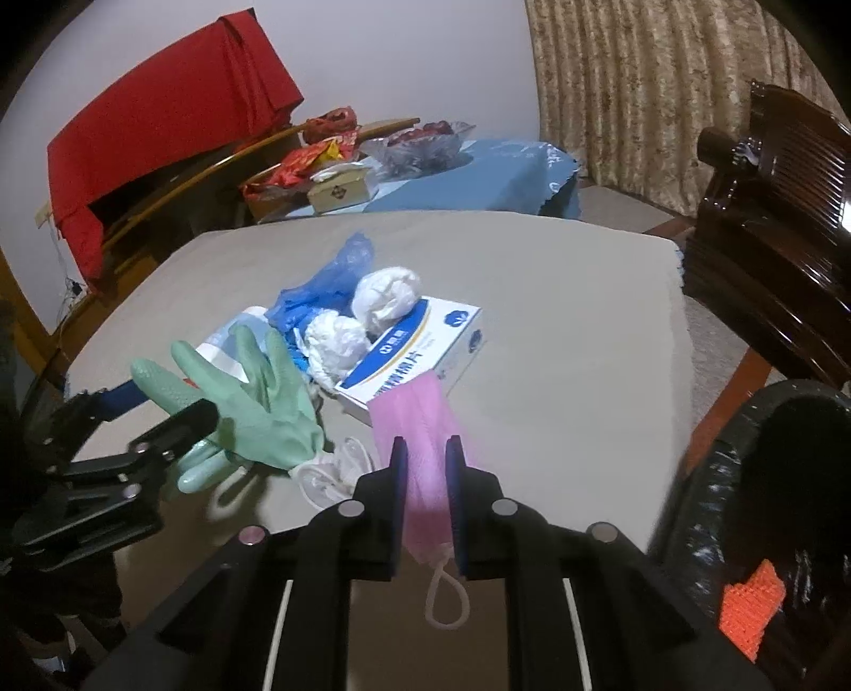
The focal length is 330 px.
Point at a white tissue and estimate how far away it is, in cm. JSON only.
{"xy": [385, 293], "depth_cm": 21.5}
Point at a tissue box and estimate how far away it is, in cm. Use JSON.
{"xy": [439, 337], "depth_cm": 21.3}
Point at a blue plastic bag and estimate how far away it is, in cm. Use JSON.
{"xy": [332, 286], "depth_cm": 23.6}
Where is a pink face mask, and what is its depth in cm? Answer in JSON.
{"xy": [430, 536], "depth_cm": 12.3}
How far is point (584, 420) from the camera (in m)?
0.185
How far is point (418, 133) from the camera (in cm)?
61.3
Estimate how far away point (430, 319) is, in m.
0.228
